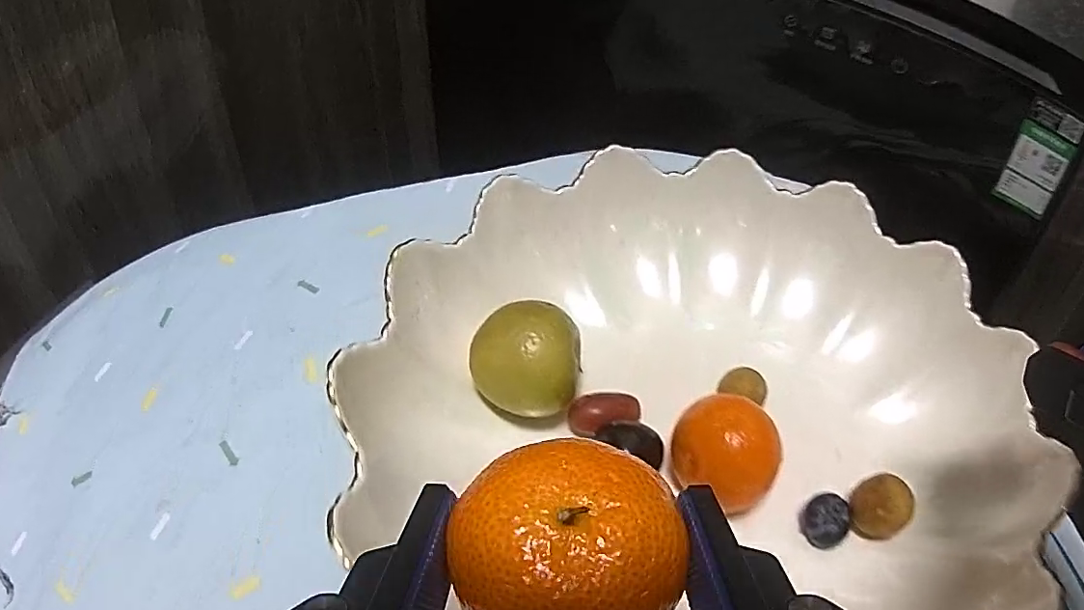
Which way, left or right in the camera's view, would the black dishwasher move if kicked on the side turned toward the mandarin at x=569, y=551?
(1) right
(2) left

(1) right

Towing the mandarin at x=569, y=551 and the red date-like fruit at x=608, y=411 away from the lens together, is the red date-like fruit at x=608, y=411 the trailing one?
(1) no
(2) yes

(1) no

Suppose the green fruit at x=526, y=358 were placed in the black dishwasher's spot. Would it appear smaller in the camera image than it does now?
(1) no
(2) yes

(2) yes

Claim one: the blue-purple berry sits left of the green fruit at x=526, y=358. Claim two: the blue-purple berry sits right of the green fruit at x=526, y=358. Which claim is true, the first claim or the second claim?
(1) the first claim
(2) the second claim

(2) the second claim

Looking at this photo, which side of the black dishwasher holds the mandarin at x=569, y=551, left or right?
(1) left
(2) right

(1) left

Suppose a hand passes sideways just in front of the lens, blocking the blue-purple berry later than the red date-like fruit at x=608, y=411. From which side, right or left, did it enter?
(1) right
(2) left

(2) left

